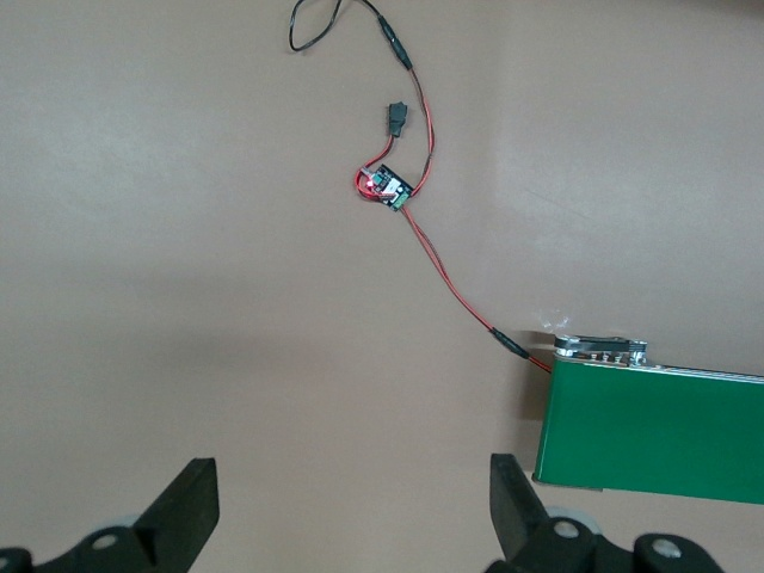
Operator: Does the TCP fall short of the small circuit board at <389, 189> after 0.6m along its heading? Write 1 for yes and 0 for no.
Robot: 0
